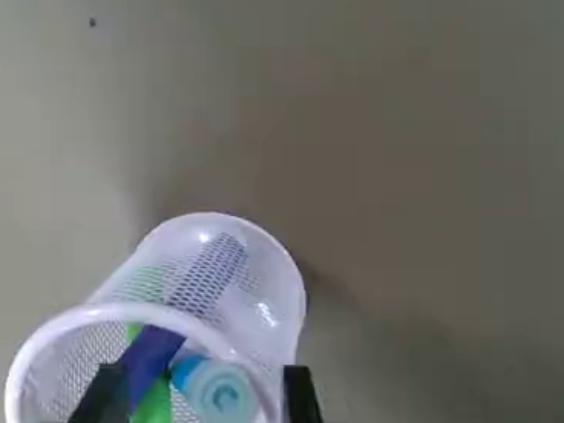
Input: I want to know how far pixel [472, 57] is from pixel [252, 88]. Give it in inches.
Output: Roughly 3.3 in in a straight line.
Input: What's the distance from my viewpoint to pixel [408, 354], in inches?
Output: It's about 10.5 in away.
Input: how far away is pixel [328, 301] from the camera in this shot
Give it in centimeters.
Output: Around 26.2 cm.
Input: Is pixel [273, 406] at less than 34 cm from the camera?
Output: Yep.
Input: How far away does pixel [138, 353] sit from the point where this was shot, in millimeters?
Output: About 189 mm from the camera.
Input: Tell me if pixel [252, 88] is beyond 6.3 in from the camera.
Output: Yep.
